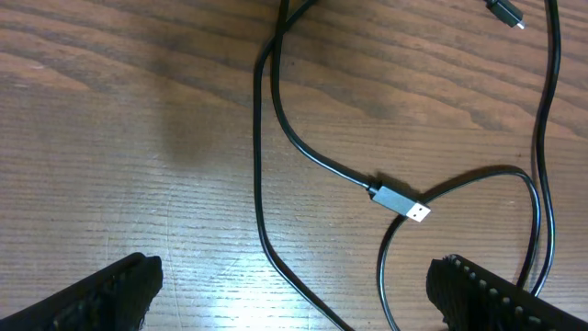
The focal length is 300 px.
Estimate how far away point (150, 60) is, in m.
0.164
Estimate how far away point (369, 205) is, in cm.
20.2
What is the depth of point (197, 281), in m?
0.187
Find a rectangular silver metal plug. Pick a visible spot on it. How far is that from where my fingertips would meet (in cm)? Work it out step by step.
Where the fingertips would meet: at (293, 271), depth ≈ 9.5 cm
Rectangular silver metal plug: at (404, 204), depth ≈ 19.7 cm
Forward = object depth - fingertip depth = 19.7 - 9.5 = 10.2 cm
Right of the fingertips ≈ 7.3 cm
Down from the fingertips ≈ -0.8 cm
Total distance = sqrt(forward^2 + right^2 + down^2) = sqrt(10.2^2 + 7.3^2 + (-0.8)^2) = 12.6 cm
